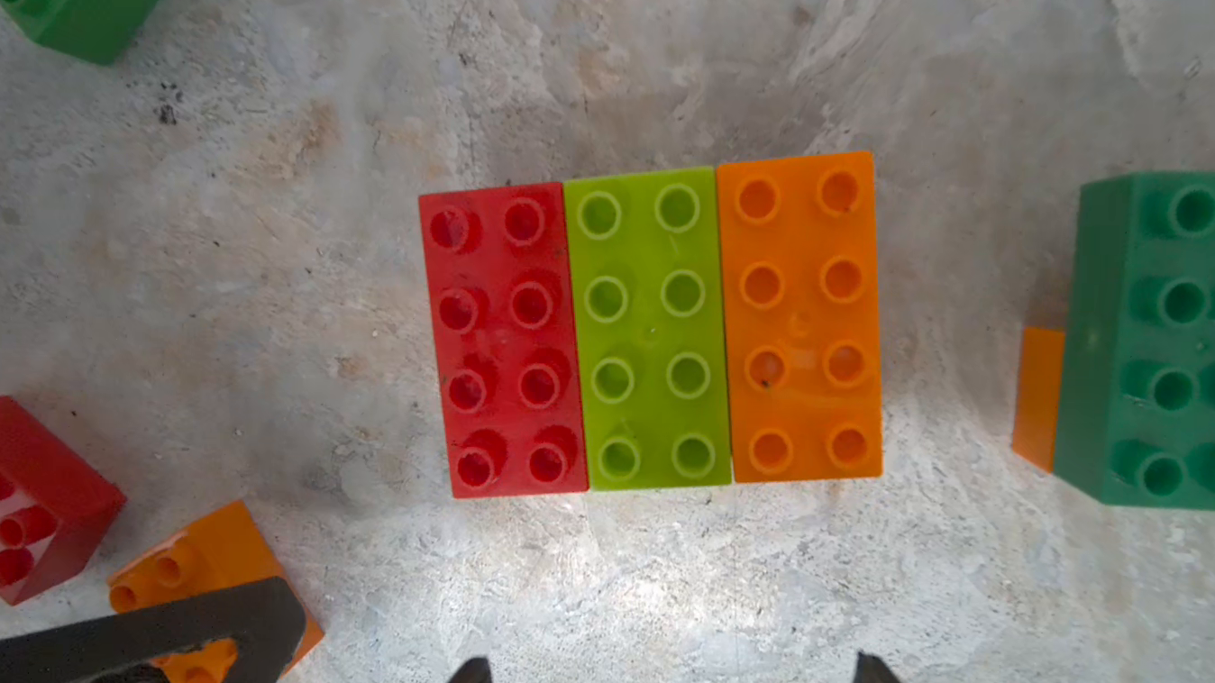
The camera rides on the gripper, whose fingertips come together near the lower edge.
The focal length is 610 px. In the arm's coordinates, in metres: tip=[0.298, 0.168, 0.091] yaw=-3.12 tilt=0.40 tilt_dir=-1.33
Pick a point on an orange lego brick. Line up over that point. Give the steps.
Orange lego brick: pixel (795, 205)
Going straight down, the gripper lands at: (695, 502)
Gap right in the picture ≈ 0.022 m
Gap up in the picture ≈ 0.073 m
Picture right, in the arm's axes = (cos(yaw), sin(yaw)) = (cos(-3.12), sin(-3.12)) = (-1.000, -0.022)
Picture up, in the arm's axes = (-sin(yaw), cos(yaw)) = (0.022, -1.000)
Move = gap right · picture right + gap up · picture up = 0.022 · (-1.000, -0.022) + 0.073 · (0.022, -1.000) = (-0.020, -0.073) m
Target = tip + move = (0.298, 0.168) + (-0.020, -0.073) = (0.278, 0.095) m
Distance to move = √((-0.020)² + (-0.073)²) = 0.076 m
Already lined up (within 0.02 m)? 0.076 ≥ 0.02, so no
